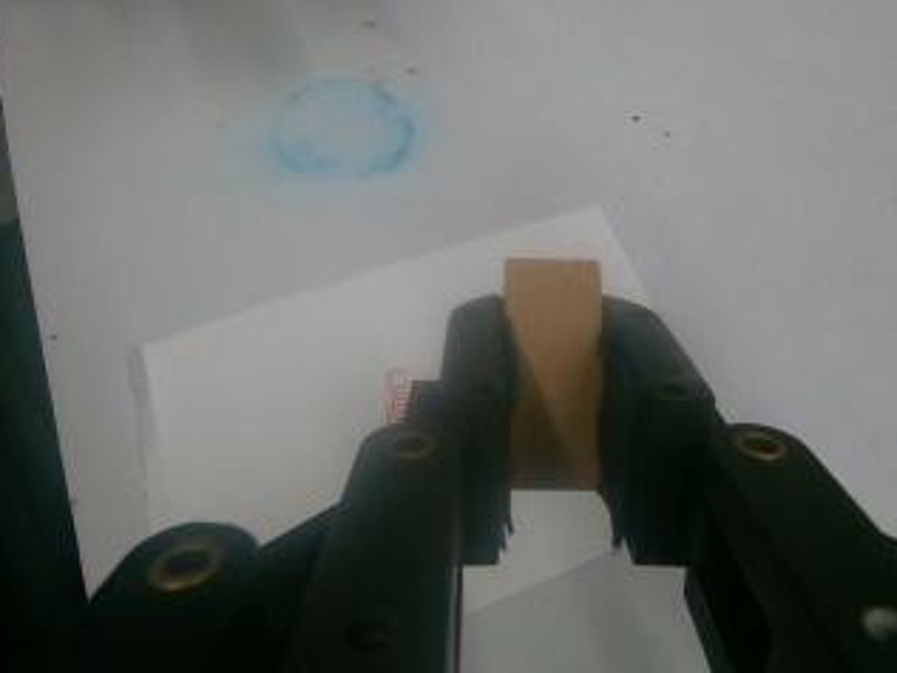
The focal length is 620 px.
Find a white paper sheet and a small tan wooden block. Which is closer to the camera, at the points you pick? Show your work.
White paper sheet: pixel (268, 384), depth ≈ 17.6 cm
Small tan wooden block: pixel (552, 288), depth ≈ 10.7 cm
Depths: 10.7 < 17.6
Closer to the camera: small tan wooden block
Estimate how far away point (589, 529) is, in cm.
16.5
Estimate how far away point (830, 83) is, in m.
0.240
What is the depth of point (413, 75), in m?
0.227
